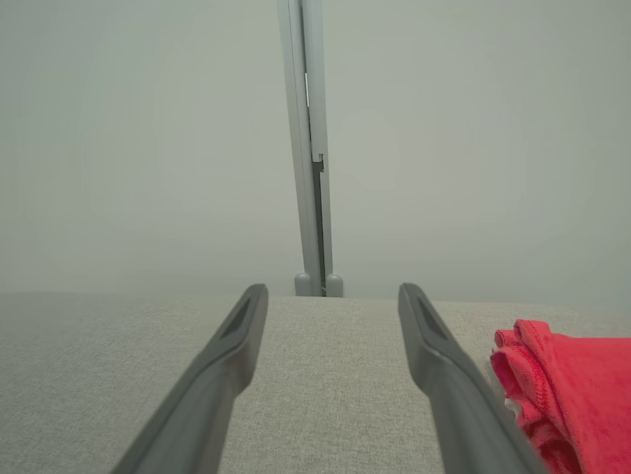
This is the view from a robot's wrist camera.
[request] Between the spot at pixel <273, 347> and the garment, which is at greater depth?
[reply] The spot at pixel <273, 347> is more distant.
[request] If I'm looking through this camera, how far away is the spot at pixel <140, 185>?
[reply] The spot at pixel <140, 185> sits about 75.3 centimeters away.
